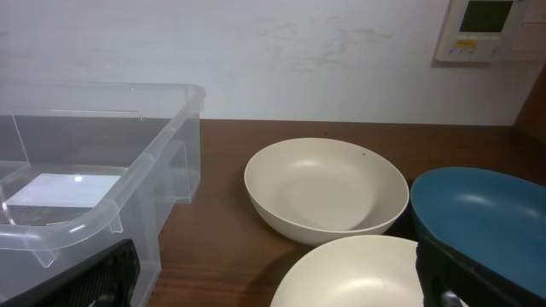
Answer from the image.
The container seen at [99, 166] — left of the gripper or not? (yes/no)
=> yes
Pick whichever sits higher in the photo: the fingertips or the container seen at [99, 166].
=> the container seen at [99, 166]
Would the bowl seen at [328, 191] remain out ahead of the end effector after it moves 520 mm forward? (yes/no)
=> no
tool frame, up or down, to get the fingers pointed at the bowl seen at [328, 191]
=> down
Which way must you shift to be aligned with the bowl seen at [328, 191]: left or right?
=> right
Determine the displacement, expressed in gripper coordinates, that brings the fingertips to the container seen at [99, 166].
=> 274 mm left, 131 mm down and 314 mm forward
